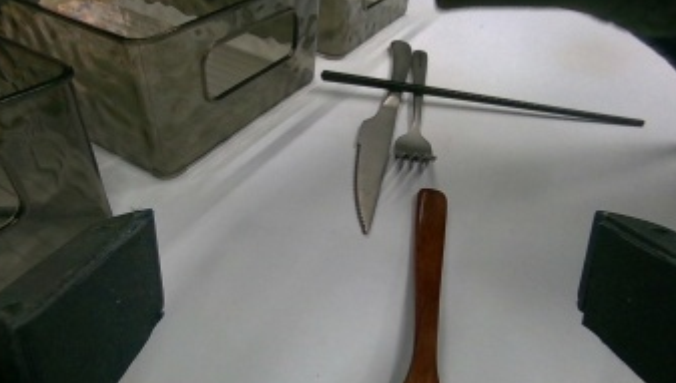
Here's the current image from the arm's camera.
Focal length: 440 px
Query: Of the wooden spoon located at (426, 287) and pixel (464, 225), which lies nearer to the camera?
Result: Should be the wooden spoon located at (426, 287).
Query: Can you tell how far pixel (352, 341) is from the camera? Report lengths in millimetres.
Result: The camera is 172 mm from pixel (352, 341).
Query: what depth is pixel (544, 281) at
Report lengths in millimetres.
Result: About 206 mm from the camera.
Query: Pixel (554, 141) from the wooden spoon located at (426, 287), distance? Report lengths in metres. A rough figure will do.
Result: Roughly 0.17 m.
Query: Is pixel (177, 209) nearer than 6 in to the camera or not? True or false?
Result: false
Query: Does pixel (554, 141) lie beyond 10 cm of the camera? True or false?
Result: true
